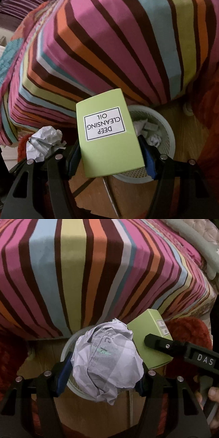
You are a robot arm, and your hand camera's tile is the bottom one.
[request] what is distance of the crumpled paper ball at <106, 362> to the camera
1. 0.132 m
2. 0.065 m
[reply] 2.
[request] does the spot at pixel <20, 368> exceed 0.17 m in distance from the camera
1. Yes
2. No
[reply] 1.
[request] What distance separates the spot at pixel <20, 368> from the crumpled paper ball at <106, 362>?
1. 0.323 m
2. 0.992 m
3. 1.736 m
4. 0.566 m
[reply] 4.
[request] what depth is the spot at pixel <144, 247> at
1. 0.051 m
2. 0.113 m
[reply] 2.
[request] I'm trying to figure out if the spot at pixel <144, 353> or the spot at pixel <178, 294> is closer to the camera. Which?
1. the spot at pixel <144, 353>
2. the spot at pixel <178, 294>
[reply] 1.
[request] In this image, which is closer: the spot at pixel <139, 248> or the spot at pixel <89, 377>?
1. the spot at pixel <89, 377>
2. the spot at pixel <139, 248>
[reply] 1.
